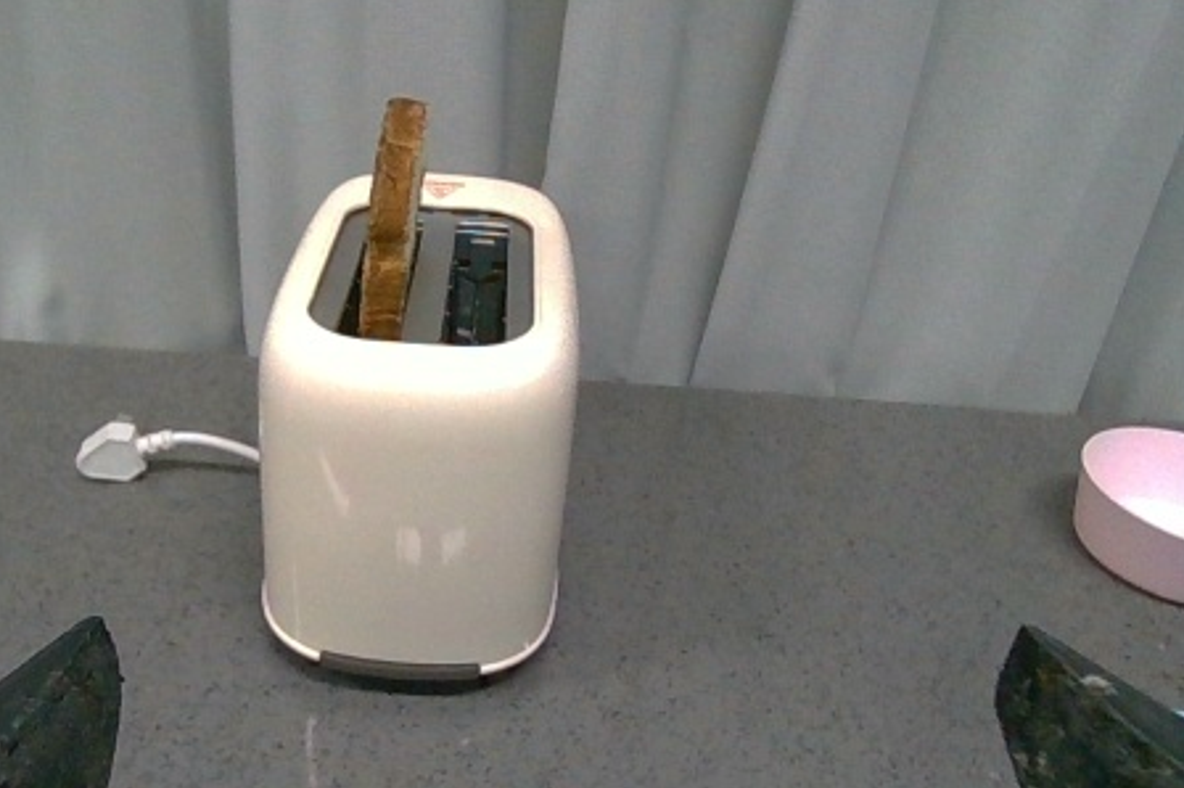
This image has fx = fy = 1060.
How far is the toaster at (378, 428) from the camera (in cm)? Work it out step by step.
Actual span ≈ 12.2 cm
Opposite edges: (260, 428), (572, 428)
Apparent span = 572 - 260 = 312 px
Distance = focal length * actual span / apparent span = 1060 * 12.2 / 312 = 41.4 cm
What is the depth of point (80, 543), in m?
0.55
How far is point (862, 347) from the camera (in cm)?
69.4
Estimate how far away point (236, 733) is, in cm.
44.4
